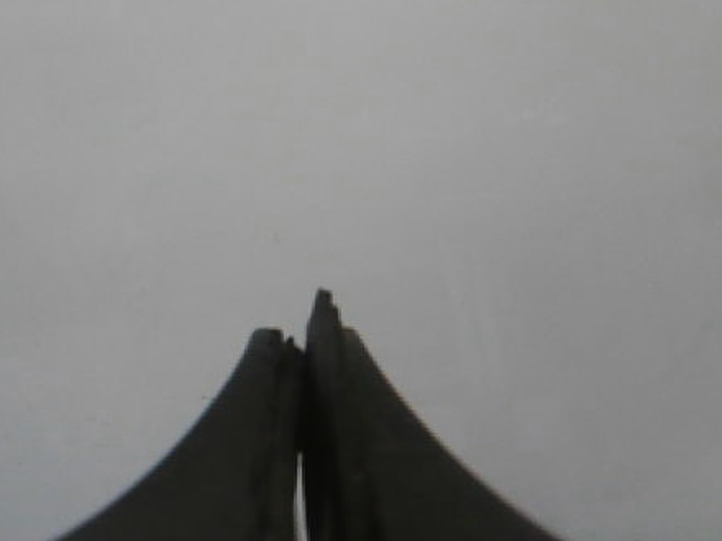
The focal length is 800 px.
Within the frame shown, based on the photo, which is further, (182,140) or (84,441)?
(84,441)

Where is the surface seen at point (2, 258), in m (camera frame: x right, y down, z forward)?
(-0.131, -0.004, 0.289)

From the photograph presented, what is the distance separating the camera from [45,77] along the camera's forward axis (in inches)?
10.68

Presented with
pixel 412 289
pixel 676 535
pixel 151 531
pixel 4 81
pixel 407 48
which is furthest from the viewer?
pixel 676 535

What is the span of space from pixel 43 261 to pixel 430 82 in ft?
0.524

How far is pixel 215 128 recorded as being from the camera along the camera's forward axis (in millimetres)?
291

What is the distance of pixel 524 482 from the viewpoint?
36.5 cm

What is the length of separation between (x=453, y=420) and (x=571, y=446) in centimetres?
5.5

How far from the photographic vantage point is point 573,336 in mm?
350

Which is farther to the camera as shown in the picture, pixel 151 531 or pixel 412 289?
pixel 412 289

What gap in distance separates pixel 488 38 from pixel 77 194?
16.4 centimetres

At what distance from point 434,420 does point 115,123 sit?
0.585ft

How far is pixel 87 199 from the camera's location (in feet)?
0.946

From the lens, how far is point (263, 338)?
0.393ft

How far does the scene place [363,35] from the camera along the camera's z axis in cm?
29.2

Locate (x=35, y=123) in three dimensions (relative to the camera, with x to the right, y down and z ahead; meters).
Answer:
(-0.115, -0.052, 0.276)

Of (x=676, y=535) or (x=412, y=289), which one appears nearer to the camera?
(x=412, y=289)

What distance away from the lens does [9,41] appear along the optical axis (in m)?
0.265

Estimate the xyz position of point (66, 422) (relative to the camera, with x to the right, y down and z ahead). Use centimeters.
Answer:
(-11.6, 5.9, 31.6)

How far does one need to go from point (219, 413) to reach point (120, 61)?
0.213m

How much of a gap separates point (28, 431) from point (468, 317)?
7.11 inches

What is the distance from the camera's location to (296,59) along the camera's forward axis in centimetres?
28.9

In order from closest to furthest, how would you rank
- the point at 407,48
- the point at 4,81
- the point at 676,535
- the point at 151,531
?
the point at 151,531 → the point at 4,81 → the point at 407,48 → the point at 676,535
